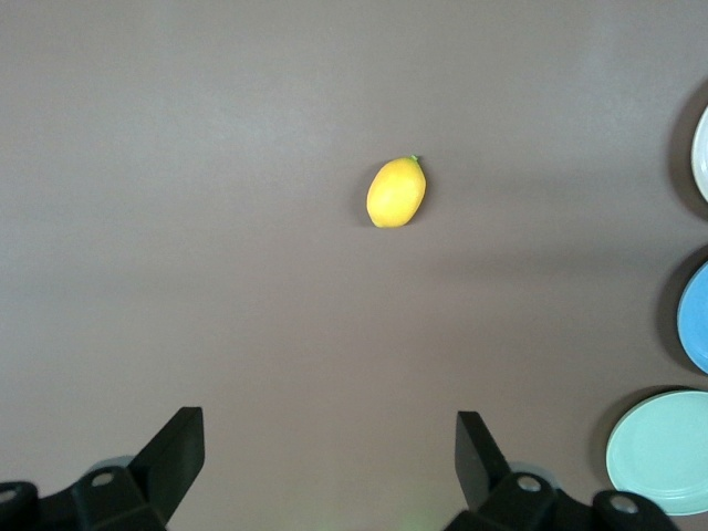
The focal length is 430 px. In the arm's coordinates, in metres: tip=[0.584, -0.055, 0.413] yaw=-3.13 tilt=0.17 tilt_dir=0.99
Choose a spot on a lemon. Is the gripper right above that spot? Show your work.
Lemon: at (396, 191)
Spot straight below the gripper: (378, 246)
Gap right in the image ~ 0.024 m
Gap up in the image ~ 0.073 m
Image right, in the arm's axes = (cos(yaw), sin(yaw)) = (cos(-3.13), sin(-3.13)) = (-1.000, -0.012)
Image up, in the arm's axes = (-sin(yaw), cos(yaw)) = (0.012, -1.000)
Move = gap right * image right + gap up * image up = 0.024 * (-1.000, -0.012) + 0.073 * (0.012, -1.000) = (-0.023, -0.073) m
Goal = tip + move = (0.584, -0.055) + (-0.023, -0.073) = (0.561, -0.128) m
Length of the move = sqrt((-0.023)**2 + (-0.073)**2) = 0.077 m
Lined up (within 0.02 m)? 0.077 >= 0.02, so no
